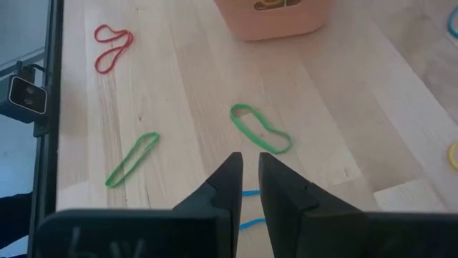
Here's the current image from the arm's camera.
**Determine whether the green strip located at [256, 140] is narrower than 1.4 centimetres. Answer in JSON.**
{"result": false}

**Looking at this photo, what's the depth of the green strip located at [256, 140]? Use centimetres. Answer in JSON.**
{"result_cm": 24.4}

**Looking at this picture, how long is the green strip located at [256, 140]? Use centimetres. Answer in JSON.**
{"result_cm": 7.6}

